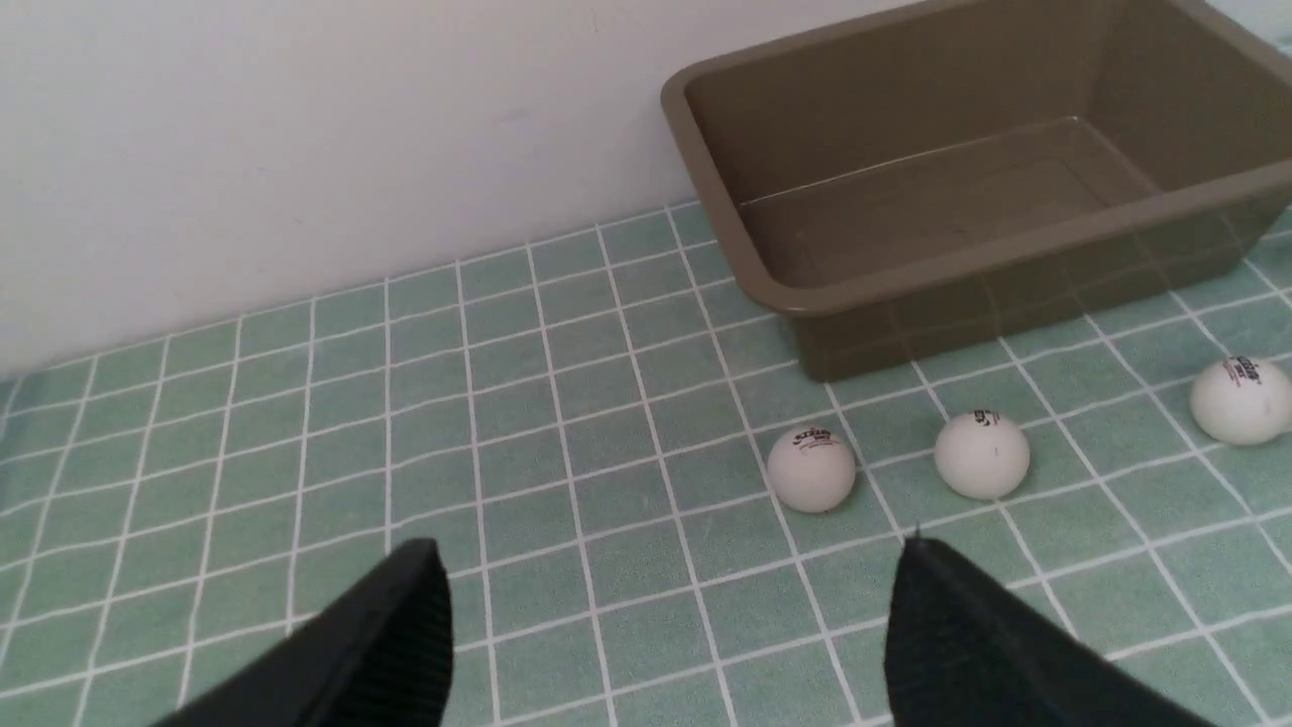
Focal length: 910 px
width of the table tennis ball @ (980, 450): 1.6 in.
nearer the camera, the box @ (984, 165) or the table tennis ball @ (980, 450): The table tennis ball.
